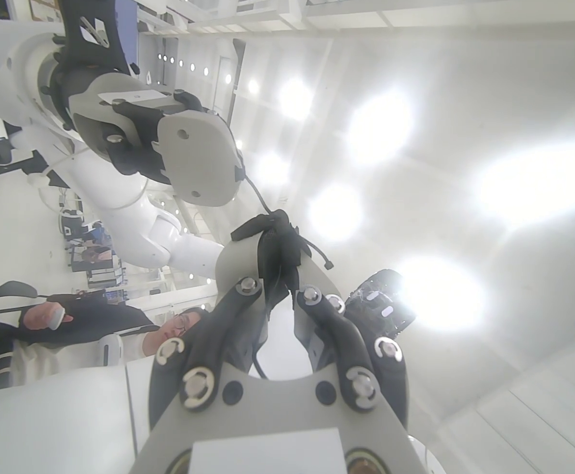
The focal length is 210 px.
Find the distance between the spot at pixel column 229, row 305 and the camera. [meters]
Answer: 0.09 m
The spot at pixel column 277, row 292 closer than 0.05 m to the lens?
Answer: No
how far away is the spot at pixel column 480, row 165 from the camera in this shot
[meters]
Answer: 3.36 m
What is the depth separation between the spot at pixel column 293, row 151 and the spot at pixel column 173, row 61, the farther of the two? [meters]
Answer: 1.80 m
